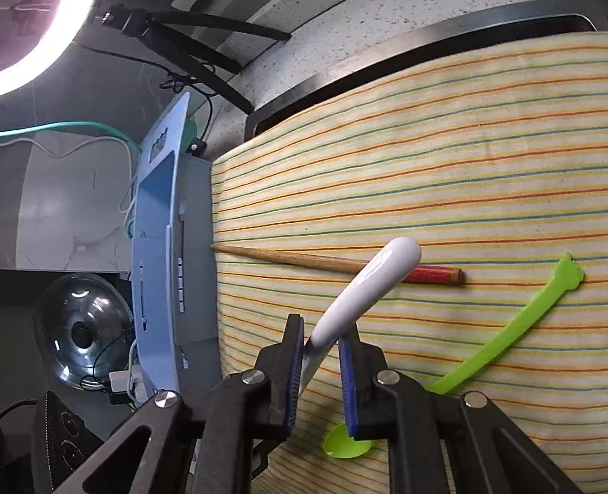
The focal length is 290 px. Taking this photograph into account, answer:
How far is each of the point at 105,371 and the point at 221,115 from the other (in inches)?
25.87

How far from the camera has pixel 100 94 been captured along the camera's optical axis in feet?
1.109

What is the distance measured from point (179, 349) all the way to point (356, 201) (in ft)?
0.640

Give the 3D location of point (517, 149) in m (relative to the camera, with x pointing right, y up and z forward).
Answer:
(0.091, 0.043, 0.092)

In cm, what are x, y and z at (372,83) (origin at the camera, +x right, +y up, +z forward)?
(3.8, 9.5, 14.3)

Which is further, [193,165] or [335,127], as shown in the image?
[193,165]

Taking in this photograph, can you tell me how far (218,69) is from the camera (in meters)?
0.321

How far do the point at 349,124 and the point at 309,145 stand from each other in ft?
0.109

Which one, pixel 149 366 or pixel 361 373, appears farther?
pixel 149 366

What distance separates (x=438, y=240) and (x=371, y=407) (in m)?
0.082

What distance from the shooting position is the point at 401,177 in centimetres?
13.4

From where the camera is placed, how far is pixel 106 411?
58.8cm

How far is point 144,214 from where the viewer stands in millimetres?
355

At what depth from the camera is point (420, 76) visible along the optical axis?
12.2 centimetres

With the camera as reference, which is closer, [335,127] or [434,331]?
[434,331]

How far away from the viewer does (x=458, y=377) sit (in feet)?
0.336

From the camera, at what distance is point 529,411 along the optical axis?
7.9 centimetres

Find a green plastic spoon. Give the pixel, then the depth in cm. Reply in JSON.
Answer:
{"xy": [508, 335], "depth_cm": 8.9}
